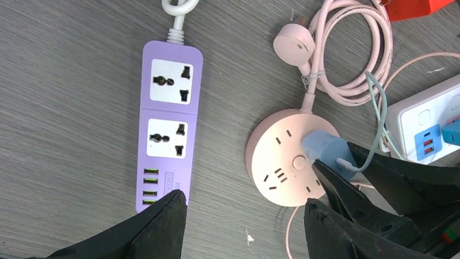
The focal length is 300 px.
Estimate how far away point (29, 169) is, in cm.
27.3
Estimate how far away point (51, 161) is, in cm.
27.5
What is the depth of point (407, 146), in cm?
32.8
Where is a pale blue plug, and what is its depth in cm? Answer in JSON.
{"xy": [325, 146], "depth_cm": 25.8}
